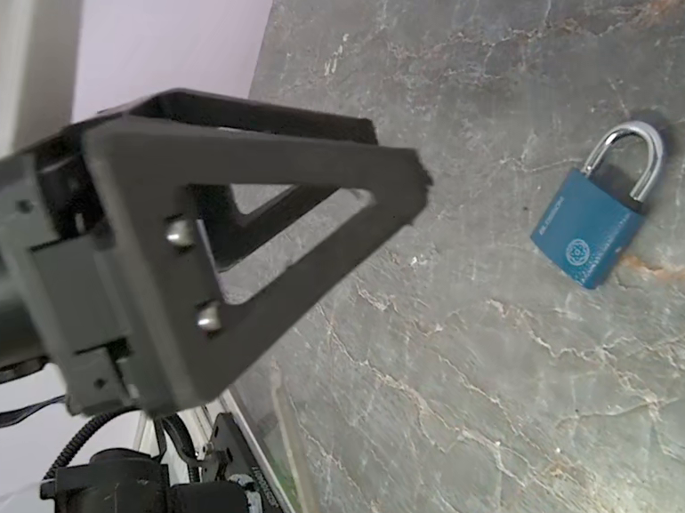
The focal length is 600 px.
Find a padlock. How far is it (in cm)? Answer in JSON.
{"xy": [583, 234], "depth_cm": 24.6}
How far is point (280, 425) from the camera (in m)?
0.468
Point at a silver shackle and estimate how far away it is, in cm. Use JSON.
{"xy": [641, 130], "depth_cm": 24.0}
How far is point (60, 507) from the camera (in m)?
0.378
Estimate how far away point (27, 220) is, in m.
0.137
